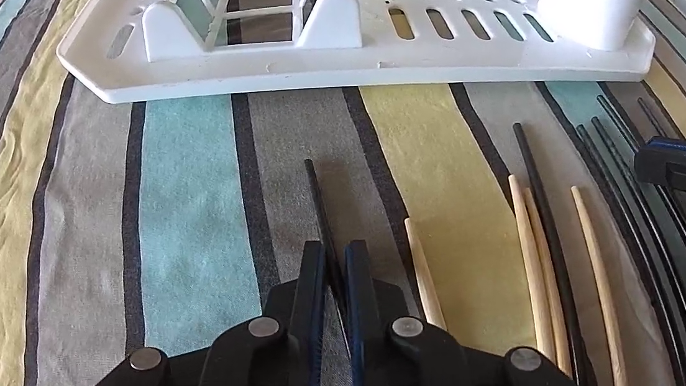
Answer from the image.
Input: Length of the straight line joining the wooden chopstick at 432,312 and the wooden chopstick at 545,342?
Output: approximately 4.5 cm
